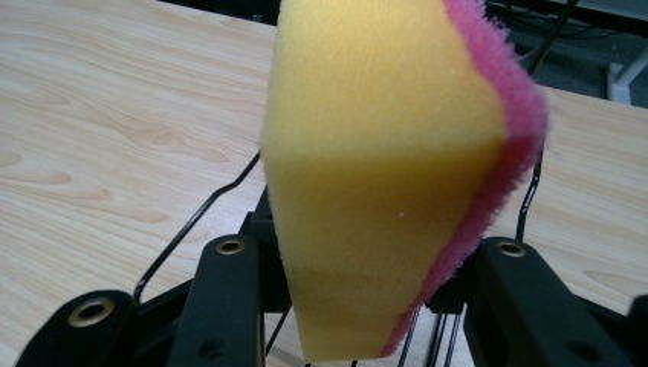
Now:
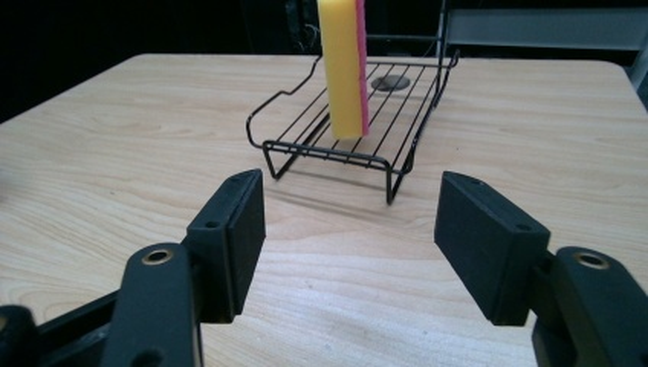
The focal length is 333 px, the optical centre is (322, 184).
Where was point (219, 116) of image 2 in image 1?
[124, 151]
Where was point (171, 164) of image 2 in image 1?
[22, 269]
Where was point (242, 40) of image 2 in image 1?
out of view
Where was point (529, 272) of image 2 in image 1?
on the gripper
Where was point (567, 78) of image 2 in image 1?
out of view
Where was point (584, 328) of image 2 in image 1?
on the gripper
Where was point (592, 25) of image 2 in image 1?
out of view
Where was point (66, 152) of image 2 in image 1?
out of view
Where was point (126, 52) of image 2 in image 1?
out of view
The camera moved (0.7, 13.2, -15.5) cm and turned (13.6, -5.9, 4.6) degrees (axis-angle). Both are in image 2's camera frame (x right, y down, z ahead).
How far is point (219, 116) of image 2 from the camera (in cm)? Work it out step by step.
In image 1: (124, 151)
Lens distortion: small
With the camera's turn undone = (124, 151) rotated by (-13.6, 5.9, -4.6) degrees = (167, 244)
Parallax in y = 244 - 116 = 128 px
Pixels from centre = 244 - 184 = 60 px
Depth = (focal length * move down - pixels from centre * move ahead) / parallax = (333 * 13.2 - 60 * (-15.5)) / 128 = (4395.6 - (-930)) / 128 = 5325.6 / 128 = 41.6 cm
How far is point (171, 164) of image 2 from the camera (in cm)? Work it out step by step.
In image 1: (22, 269)
Lens distortion: small
With the camera's turn undone = (22, 269) rotated by (-13.6, 5.9, -4.6) degrees = (64, 373)
Parallax in y = 373 - 164 = 209 px
Pixels from centre = 373 - 184 = 189 px
Depth = (focal length * move down - pixels from centre * move ahead) / parallax = (333 * 13.2 - 189 * (-15.5)) / 209 = (4395.6 - (-2929.5)) / 209 = 7325.1 / 209 = 35.0 cm
